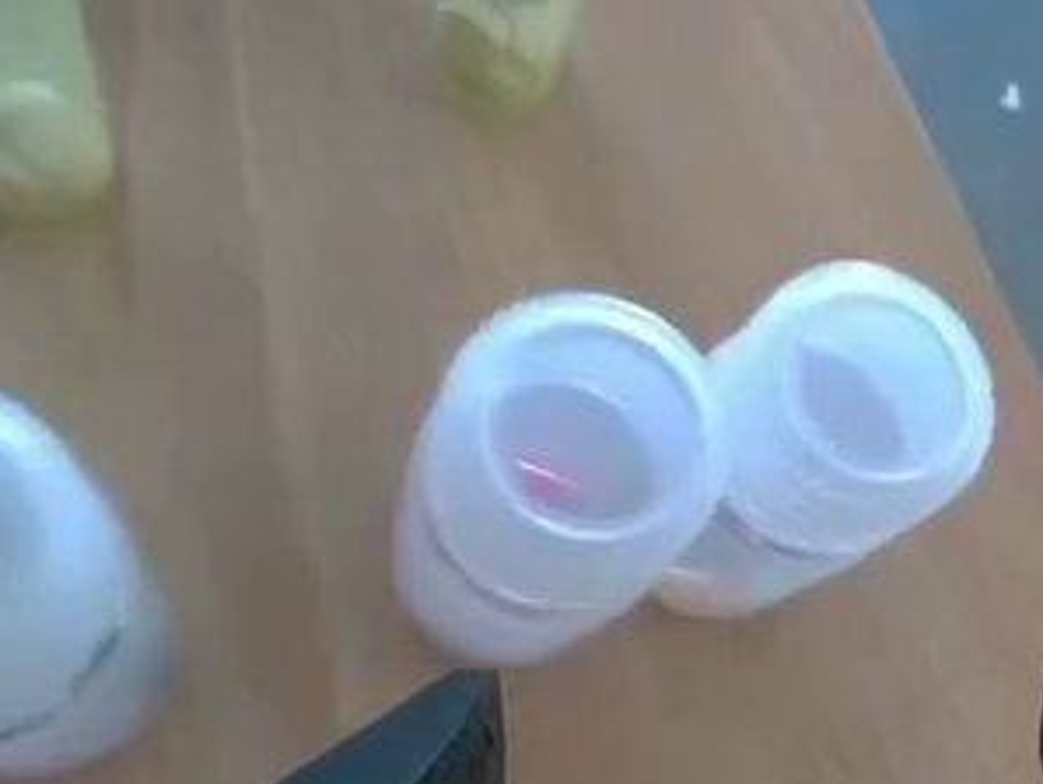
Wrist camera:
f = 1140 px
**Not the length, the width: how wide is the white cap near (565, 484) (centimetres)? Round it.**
3

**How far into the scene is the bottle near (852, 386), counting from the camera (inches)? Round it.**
5

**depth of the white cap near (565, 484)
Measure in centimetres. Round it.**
12

